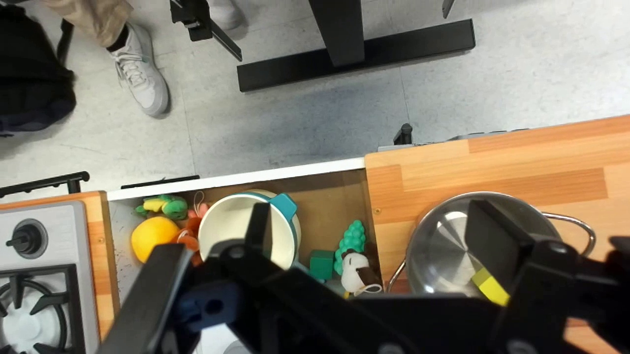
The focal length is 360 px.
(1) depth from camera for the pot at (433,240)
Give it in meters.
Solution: ~0.361 m.
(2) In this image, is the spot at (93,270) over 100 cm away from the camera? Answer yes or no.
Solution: No.
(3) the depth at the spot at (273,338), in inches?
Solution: ~3.8 in.
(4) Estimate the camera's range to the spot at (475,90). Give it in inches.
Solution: ~36.8 in.
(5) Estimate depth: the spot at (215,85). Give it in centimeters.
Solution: ~105.4 cm.
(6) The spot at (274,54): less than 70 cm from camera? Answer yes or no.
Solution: No.
